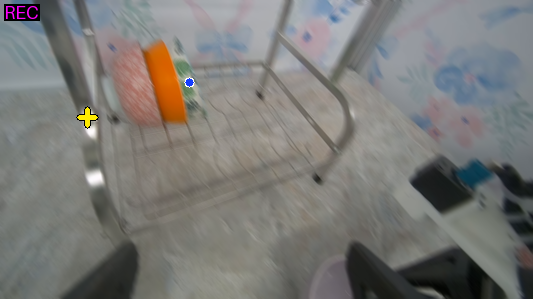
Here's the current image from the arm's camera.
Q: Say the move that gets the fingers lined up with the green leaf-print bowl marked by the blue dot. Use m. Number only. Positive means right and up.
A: [-0.070, +0.009]
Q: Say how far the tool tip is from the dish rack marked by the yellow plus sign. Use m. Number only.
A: 0.174
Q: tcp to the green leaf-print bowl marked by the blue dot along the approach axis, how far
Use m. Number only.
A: 0.222
